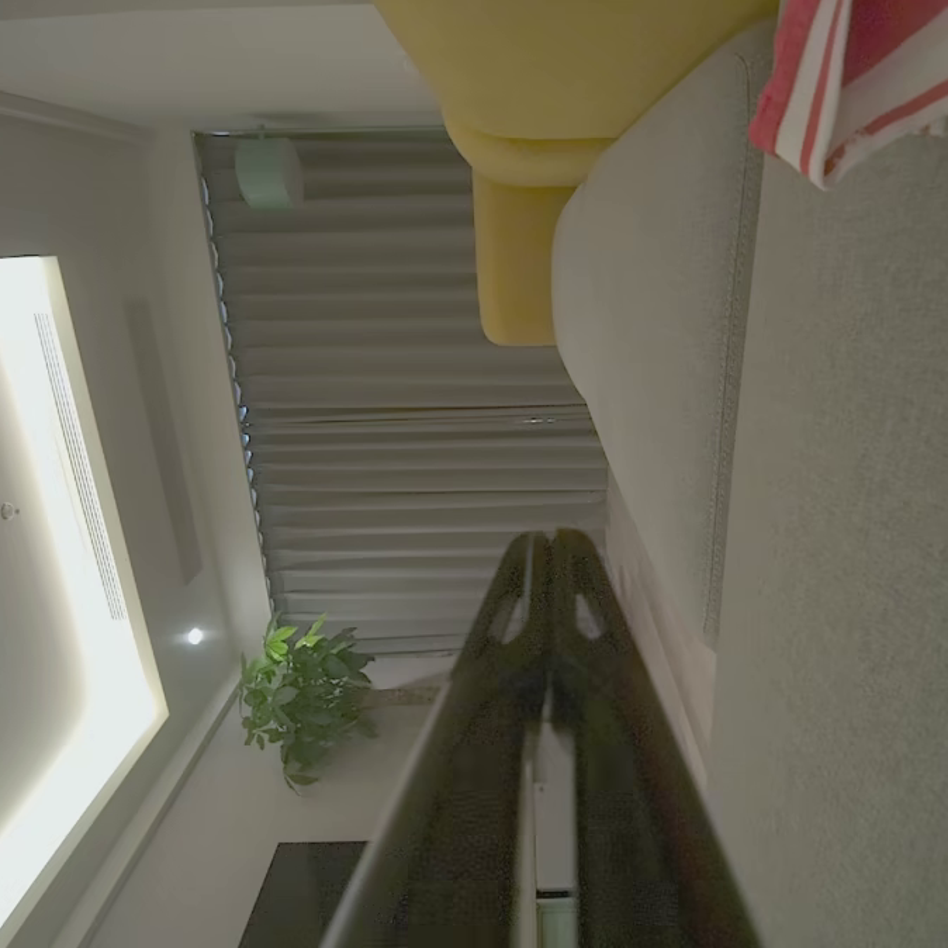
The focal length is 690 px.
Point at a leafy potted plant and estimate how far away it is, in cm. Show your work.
Pixel: (301, 689)
Endpoints: (247, 741), (360, 653)
Size in pixels = sqrt((360 - 247)^2 + (741 - 653)^2) = 143 px
Physical size ≈ 71.1 cm
Depth = focal length * physical size / size in pixels = 690 * 71.1 / 143 = 343.1 cm
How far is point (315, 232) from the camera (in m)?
3.479
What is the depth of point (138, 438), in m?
3.320
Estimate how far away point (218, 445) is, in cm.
379.7
